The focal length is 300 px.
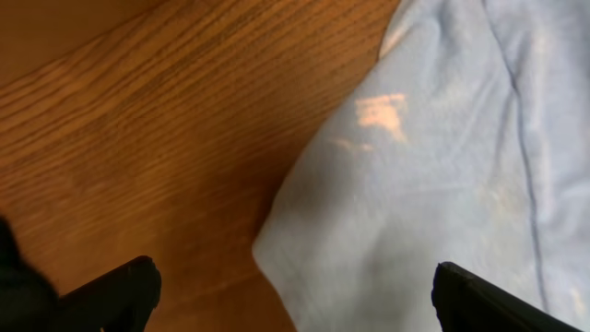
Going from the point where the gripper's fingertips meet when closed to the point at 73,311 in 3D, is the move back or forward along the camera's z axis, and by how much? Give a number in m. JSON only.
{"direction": "back", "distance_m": 0.034}

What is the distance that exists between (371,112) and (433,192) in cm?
5.2

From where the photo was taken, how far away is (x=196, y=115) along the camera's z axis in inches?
6.78

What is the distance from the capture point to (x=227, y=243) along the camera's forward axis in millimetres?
169

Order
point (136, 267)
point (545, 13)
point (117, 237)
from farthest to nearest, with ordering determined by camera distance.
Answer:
1. point (117, 237)
2. point (545, 13)
3. point (136, 267)

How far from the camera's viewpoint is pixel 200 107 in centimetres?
17.2

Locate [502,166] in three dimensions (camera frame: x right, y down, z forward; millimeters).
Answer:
(104, 0, 149)

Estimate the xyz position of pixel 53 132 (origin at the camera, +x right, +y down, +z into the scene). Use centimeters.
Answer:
(-15.2, -2.2, 18.6)

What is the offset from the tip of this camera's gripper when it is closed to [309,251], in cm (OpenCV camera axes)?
(0.8, 1.2, 6.7)

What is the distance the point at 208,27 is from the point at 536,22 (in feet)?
0.562

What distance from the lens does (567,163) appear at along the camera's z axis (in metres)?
0.145

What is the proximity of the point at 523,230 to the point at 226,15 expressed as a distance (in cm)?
19.4

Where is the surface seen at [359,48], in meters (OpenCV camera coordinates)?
(0.034, -0.063, 0.159)

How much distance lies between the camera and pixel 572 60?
0.475 feet

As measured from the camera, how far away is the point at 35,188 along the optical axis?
7.39 inches

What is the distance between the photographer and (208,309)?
17.0 centimetres

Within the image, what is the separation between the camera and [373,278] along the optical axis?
15.8cm

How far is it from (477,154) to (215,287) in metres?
0.158

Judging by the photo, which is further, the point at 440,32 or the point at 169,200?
the point at 169,200

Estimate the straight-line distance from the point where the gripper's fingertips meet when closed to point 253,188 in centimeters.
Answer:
7.8

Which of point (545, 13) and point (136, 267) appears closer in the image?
point (136, 267)

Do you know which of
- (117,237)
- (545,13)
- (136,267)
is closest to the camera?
(136,267)

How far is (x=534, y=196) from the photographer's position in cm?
14.7

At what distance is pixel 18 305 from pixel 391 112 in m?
0.246

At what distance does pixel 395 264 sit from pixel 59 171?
0.208 metres

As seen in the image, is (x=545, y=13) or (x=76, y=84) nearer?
(x=545, y=13)

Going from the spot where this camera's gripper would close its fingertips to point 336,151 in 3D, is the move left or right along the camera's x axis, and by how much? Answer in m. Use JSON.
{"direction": "right", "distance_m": 0.022}
